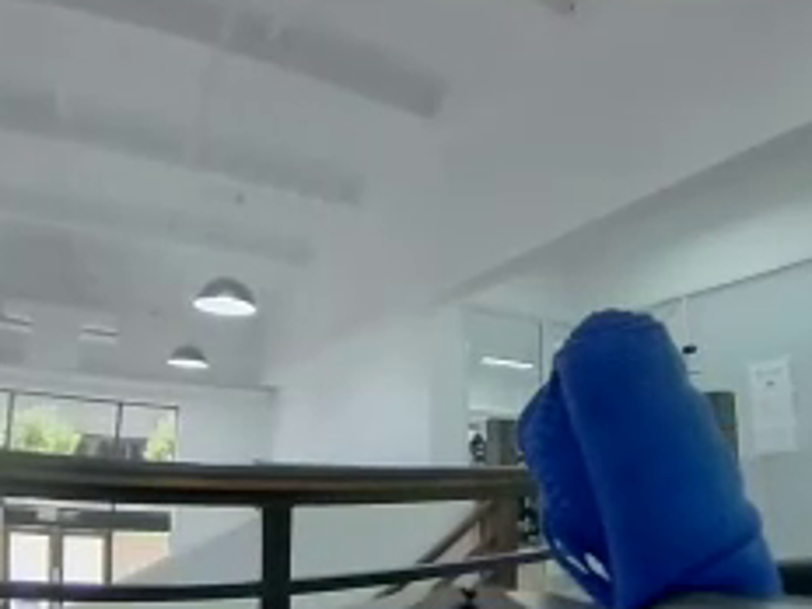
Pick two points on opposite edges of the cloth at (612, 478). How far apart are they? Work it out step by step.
Physical size: about 5.3 cm
Opposite edges: (540, 503), (726, 441)
Size in pixels = sqrt((726 - 540)^2 + (503 - 441)^2) = 196 px
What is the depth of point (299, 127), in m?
3.893
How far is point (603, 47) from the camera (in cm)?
248.0
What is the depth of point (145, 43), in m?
2.906
